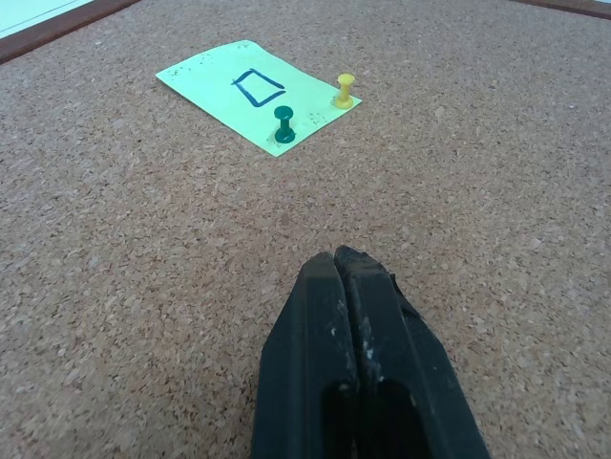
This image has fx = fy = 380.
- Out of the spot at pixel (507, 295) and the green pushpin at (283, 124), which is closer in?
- The spot at pixel (507, 295).
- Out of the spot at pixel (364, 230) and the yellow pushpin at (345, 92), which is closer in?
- The spot at pixel (364, 230).
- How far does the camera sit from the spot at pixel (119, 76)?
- 17.0 centimeters.
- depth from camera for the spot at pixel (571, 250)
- 11.4 centimeters.
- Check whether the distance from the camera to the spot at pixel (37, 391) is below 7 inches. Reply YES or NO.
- YES.
